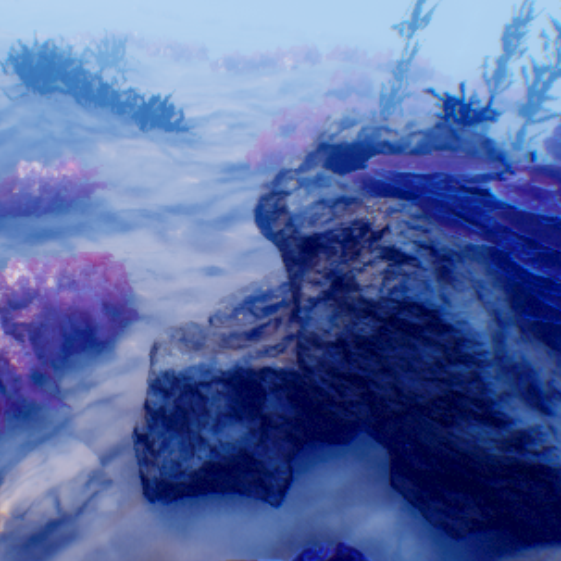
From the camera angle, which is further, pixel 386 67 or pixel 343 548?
pixel 386 67

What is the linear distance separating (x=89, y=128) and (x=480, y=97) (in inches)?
573

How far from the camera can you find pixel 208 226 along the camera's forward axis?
861 centimetres

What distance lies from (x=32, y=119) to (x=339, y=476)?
834cm

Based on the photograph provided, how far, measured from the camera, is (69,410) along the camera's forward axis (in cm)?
492

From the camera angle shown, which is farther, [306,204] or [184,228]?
[184,228]

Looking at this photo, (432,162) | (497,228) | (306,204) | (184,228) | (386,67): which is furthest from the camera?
(386,67)

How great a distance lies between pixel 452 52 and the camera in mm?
56794

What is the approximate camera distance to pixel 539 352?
4.03 meters

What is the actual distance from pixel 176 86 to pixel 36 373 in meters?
15.3

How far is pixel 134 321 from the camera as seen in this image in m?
6.06

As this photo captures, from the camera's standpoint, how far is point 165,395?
4164mm

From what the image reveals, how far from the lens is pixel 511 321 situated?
157 inches

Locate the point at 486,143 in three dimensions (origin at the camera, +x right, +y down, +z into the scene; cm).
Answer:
(193, -136, 624)

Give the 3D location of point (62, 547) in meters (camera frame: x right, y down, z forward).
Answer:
(-1.46, 1.76, 3.82)

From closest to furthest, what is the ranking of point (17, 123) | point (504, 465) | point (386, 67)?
point (504, 465) < point (17, 123) < point (386, 67)

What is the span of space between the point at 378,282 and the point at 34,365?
3342 mm

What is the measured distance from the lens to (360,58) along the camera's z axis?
22.2m

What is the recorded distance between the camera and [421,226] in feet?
12.7

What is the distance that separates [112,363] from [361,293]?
2796mm

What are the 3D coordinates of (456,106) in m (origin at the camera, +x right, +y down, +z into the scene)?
(1.65, -1.72, 6.17)

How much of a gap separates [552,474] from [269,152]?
25.5ft

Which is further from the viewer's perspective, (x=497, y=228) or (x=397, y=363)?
(x=497, y=228)
